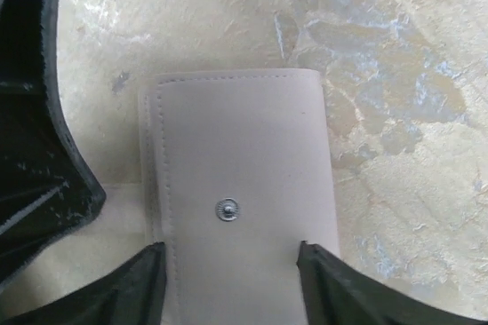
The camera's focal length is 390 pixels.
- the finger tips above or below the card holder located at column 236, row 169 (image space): below
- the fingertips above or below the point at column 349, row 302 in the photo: above
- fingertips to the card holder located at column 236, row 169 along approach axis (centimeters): 3.5
